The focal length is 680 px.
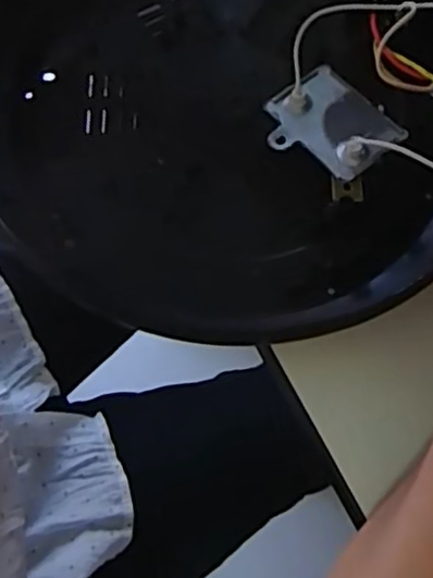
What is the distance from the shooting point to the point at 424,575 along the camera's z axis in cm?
23.4

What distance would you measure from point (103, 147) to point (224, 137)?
0.060m

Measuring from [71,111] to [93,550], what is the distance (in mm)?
287

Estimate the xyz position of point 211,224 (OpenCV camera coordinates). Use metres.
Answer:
(-0.003, -0.031, 0.323)

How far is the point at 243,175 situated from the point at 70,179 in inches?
3.27

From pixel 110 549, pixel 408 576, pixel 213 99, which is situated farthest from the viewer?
pixel 110 549

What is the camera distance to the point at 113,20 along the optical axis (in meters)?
0.356

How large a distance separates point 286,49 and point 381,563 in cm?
24.5

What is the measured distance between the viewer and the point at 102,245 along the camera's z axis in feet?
1.065

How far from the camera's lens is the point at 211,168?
33.2 centimetres

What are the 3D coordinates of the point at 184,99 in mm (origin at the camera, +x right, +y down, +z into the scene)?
(-17, -97, 345)

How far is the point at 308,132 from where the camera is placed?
0.332 metres

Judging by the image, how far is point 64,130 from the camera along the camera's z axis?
334 mm

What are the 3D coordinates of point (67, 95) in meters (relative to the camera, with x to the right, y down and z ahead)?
(-0.075, -0.098, 0.341)

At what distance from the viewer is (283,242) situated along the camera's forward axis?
0.319 meters

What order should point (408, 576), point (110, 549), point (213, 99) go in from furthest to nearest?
1. point (110, 549)
2. point (213, 99)
3. point (408, 576)

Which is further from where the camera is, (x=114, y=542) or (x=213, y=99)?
(x=114, y=542)

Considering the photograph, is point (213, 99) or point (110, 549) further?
point (110, 549)

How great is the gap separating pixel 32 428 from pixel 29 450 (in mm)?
16

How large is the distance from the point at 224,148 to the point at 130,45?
0.079 metres

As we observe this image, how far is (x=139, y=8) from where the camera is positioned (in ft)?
1.181

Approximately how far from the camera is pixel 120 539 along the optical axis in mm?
472

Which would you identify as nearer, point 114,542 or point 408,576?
point 408,576
